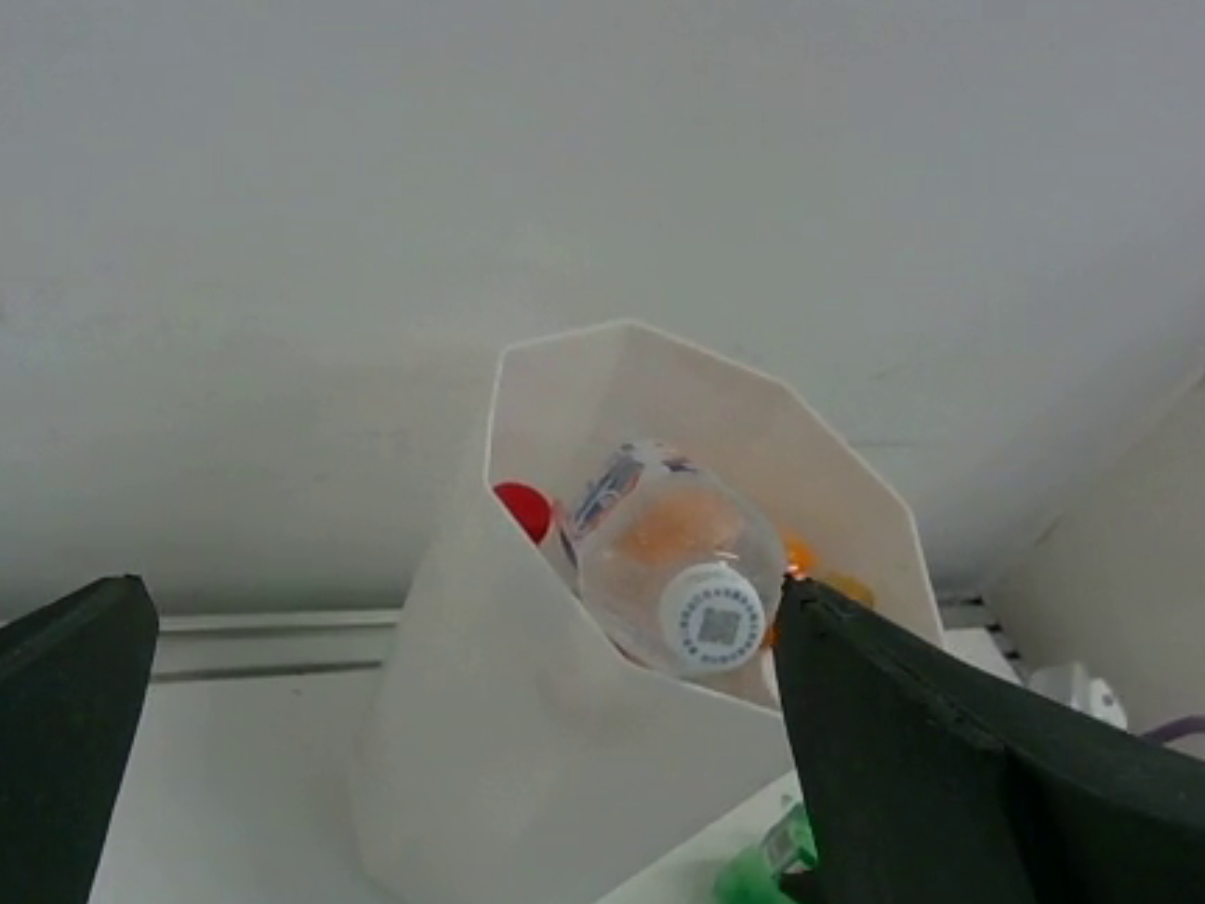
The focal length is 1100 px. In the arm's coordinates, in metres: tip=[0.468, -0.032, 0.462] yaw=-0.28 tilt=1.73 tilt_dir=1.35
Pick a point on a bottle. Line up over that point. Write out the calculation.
Bottle: pixel (679, 562)
Where the gripper would land: below the picture
Offset right in the picture ≈ 0.114 m
Offset up in the picture ≈ 0.153 m
Picture right, in the arm's axes = (cos(yaw), sin(yaw)) = (cos(-0.28), sin(-0.28)) = (0.961, -0.276)
Picture up, in the arm's axes = (-sin(yaw), cos(yaw)) = (0.276, 0.961)
Move = offset right × picture right + offset up × picture up = 0.114 × (0.961, -0.276) + 0.153 × (0.276, 0.961) = (0.152, 0.116) m
New position = tip + move = (0.468, -0.032) + (0.152, 0.116) = (0.620, 0.084) m
Distance to move = √(0.152² + 0.116²) = 0.191 m
Already lined up (within 0.02 m)? 0.191 ≥ 0.02, so no
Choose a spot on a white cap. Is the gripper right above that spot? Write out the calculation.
White cap: pixel (709, 612)
Where the gripper would land: below the picture
Offset right in the picture ≈ 0.117 m
Offset up in the picture ≈ 0.127 m
Picture right, in the arm's axes = (cos(yaw), sin(yaw)) = (cos(-0.28), sin(-0.28)) = (0.961, -0.276)
Picture up, in the arm's axes = (-sin(yaw), cos(yaw)) = (0.276, 0.961)
Move = offset right × picture right + offset up × picture up = 0.117 × (0.961, -0.276) + 0.127 × (0.276, 0.961) = (0.147, 0.090) m
New position = tip + move = (0.468, -0.032) + (0.147, 0.090) = (0.615, 0.058) m
Distance to move = √(0.147² + 0.090²) = 0.172 m
Lined up (within 0.02 m)? 0.172 ≥ 0.02, so no
